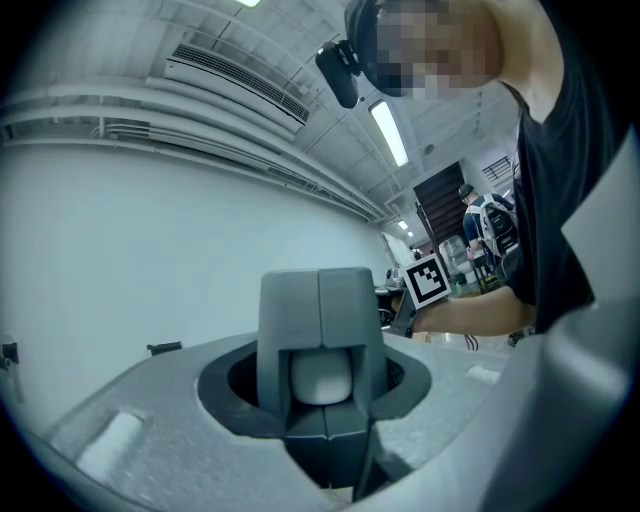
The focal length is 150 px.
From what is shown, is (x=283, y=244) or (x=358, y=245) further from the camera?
(x=358, y=245)

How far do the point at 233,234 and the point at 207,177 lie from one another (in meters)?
0.63

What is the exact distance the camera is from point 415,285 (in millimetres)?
191

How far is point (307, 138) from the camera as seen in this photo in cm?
156.5

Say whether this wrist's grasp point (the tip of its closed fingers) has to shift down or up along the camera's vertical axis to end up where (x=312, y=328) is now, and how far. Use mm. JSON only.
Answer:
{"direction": "up", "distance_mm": 21}

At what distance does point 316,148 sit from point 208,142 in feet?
4.17

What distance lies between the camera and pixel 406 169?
2496mm

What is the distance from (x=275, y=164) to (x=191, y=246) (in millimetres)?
1211

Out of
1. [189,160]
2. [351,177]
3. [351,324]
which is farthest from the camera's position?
[351,177]

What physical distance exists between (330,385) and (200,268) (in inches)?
42.45

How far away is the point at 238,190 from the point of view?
1314 mm

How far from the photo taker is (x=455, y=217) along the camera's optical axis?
317.2 cm

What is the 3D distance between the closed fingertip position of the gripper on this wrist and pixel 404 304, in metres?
0.15

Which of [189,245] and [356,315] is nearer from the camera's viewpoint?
[356,315]

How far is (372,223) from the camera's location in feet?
12.73

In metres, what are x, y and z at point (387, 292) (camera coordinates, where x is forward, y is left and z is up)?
(0.215, -0.109, -0.060)

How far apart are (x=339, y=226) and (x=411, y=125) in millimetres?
1803

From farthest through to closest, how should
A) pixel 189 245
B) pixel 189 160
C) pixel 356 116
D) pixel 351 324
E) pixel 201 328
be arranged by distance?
pixel 356 116 → pixel 189 160 → pixel 189 245 → pixel 201 328 → pixel 351 324

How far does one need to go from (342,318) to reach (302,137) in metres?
2.04

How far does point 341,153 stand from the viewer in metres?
1.91

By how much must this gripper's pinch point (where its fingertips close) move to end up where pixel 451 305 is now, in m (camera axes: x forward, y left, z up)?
(0.068, -0.197, -0.026)

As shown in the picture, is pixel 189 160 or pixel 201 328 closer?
pixel 201 328

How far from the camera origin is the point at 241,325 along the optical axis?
34.12 inches

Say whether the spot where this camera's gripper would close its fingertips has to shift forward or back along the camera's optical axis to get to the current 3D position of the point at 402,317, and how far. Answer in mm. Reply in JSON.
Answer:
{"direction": "forward", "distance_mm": 84}

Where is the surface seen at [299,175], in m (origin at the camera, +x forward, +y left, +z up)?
(1.744, 0.207, 0.967)

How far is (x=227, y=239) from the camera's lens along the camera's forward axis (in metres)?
1.05

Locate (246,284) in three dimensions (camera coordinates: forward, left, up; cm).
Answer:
(101.7, 49.9, -22.3)
